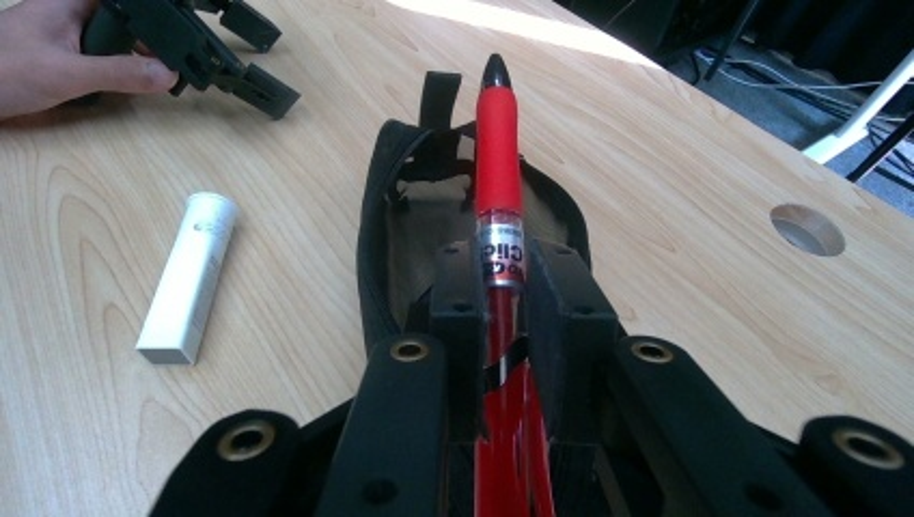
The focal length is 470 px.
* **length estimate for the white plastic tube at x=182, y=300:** 9.1 centimeters
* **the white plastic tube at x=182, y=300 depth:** 21.3 centimeters
